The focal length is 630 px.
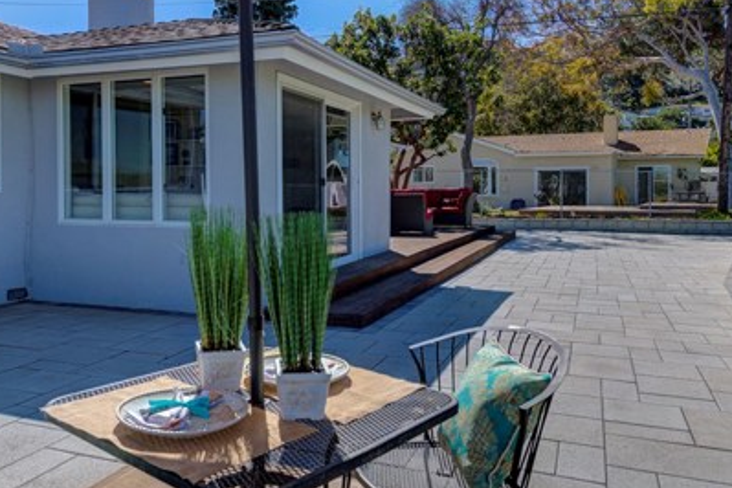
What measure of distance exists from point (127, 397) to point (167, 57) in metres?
4.94

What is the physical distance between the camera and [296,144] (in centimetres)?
728

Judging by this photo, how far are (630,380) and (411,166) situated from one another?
13.5 meters

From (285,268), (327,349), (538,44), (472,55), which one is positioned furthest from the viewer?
(538,44)

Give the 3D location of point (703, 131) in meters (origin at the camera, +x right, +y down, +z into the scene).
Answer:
(14.59, -4.94, 28.27)

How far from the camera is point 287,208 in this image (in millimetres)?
7210

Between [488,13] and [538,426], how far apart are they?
1789 cm

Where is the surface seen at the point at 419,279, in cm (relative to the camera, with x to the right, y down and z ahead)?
(65, 44, 803)

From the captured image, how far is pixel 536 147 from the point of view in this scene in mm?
27039

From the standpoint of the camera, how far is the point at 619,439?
354 centimetres

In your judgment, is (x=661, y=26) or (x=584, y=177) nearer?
(x=661, y=26)

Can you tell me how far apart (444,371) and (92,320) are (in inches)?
144

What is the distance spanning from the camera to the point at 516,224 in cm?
1819

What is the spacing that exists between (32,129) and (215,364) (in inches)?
253

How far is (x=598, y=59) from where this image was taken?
19.5 meters

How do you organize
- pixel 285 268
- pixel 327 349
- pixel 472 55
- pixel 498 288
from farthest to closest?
pixel 472 55 → pixel 498 288 → pixel 327 349 → pixel 285 268

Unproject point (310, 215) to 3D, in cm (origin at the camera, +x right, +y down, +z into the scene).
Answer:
(-15, -8, 171)

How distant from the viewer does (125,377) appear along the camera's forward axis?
14.1ft

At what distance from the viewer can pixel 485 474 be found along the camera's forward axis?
2.04 m

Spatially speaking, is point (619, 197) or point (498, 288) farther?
point (619, 197)

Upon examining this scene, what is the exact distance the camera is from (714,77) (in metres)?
21.8

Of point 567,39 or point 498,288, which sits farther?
point 567,39

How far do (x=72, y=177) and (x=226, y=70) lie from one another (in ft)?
7.47
